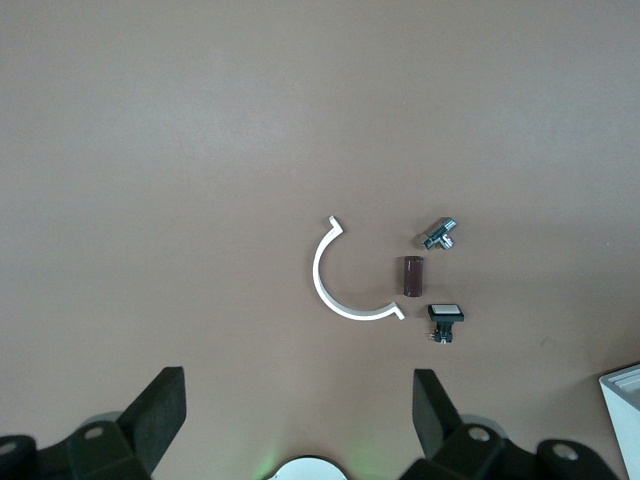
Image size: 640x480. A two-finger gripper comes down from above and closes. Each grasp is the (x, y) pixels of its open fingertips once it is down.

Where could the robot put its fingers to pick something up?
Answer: [[423, 324], [471, 312]]

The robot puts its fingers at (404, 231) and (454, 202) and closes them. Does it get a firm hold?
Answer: No

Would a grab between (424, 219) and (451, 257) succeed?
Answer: Yes

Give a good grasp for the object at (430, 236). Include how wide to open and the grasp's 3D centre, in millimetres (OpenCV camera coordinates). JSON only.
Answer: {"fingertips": [[429, 222], [452, 250]], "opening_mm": 58, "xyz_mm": [185, -12, 609]}

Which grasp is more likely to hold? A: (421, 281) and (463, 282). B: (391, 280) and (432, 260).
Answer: B

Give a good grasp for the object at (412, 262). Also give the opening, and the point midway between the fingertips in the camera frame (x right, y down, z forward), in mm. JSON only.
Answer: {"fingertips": [[397, 274], [426, 275]], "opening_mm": 46, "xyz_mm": [142, 49, 622]}

